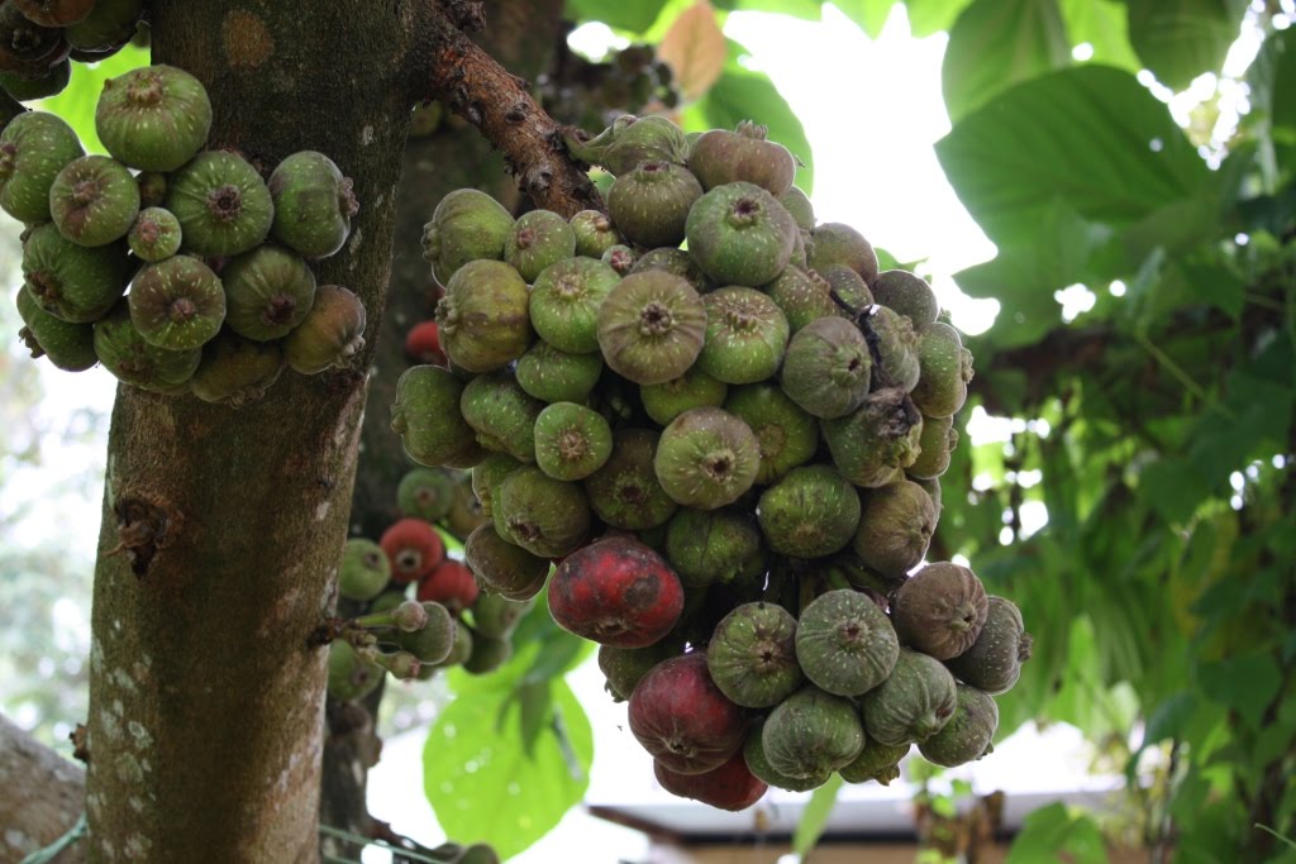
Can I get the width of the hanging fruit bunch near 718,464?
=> Best guess: 191 mm.
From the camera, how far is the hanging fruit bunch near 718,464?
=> Depth: 517 mm.
